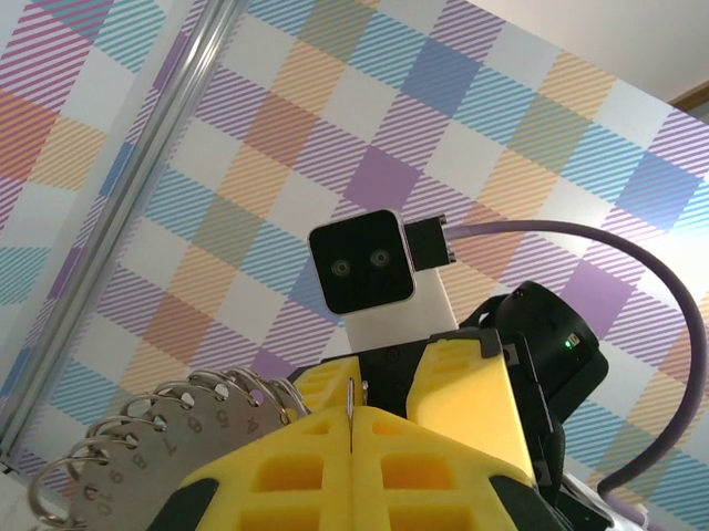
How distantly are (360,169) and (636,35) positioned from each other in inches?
66.82

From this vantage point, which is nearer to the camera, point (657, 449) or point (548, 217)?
point (657, 449)

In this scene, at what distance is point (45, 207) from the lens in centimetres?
54.9

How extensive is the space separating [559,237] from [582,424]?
0.921 ft

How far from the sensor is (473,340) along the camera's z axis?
156 mm

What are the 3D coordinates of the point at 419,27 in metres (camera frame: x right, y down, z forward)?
(0.104, -0.350, 0.629)

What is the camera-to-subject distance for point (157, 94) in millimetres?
632

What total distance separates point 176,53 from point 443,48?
38.8cm

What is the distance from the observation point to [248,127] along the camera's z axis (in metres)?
0.66

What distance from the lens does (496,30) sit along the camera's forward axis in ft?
2.03

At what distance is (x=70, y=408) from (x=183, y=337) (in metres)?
0.23

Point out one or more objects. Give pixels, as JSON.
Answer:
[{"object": "strip", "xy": [134, 444]}]

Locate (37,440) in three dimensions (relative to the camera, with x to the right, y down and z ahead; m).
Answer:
(-0.516, 0.289, 0.714)

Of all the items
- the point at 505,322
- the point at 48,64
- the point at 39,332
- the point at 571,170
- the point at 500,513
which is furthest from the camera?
the point at 39,332

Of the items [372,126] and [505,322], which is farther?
[372,126]

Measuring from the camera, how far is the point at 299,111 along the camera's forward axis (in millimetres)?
654

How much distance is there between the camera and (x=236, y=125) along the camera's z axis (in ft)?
2.18

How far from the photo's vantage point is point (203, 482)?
6.3 cm
